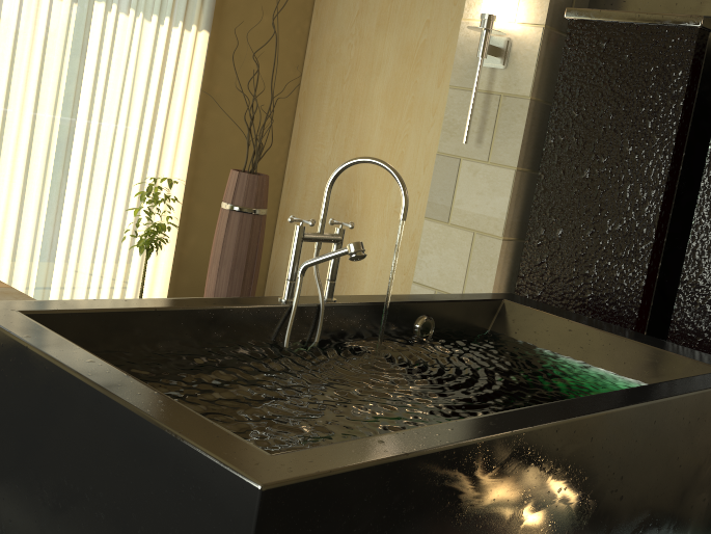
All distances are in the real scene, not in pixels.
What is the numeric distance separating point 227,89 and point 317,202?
795 millimetres

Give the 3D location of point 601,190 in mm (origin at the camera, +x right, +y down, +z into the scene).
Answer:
(996, -308, 3657)

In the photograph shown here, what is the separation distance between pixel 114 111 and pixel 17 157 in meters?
0.53

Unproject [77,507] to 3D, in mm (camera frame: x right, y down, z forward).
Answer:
(-505, 437, 1742)

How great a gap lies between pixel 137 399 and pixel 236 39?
3662 mm

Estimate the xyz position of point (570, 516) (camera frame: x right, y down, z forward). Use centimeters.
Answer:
(49, 57, 211)

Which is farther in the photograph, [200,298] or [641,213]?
[641,213]

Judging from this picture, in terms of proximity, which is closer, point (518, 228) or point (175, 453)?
point (175, 453)

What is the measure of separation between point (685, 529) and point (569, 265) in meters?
1.35

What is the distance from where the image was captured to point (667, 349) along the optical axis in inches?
119

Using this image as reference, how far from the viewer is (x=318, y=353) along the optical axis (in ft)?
8.66

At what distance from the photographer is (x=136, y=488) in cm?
161

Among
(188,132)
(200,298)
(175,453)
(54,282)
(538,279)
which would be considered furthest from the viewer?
(188,132)

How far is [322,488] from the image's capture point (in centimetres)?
148

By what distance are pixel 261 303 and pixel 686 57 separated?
1.94 m

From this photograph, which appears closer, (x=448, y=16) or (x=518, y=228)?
(x=518, y=228)

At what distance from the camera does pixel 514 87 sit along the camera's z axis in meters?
3.94

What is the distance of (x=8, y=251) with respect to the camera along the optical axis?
14.4 feet

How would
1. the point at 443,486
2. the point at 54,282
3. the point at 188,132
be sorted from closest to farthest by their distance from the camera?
the point at 443,486 < the point at 54,282 < the point at 188,132

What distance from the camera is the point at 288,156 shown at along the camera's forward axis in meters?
5.46

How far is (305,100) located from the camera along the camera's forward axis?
17.6ft

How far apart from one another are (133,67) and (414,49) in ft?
4.66

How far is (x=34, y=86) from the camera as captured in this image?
4.29 m
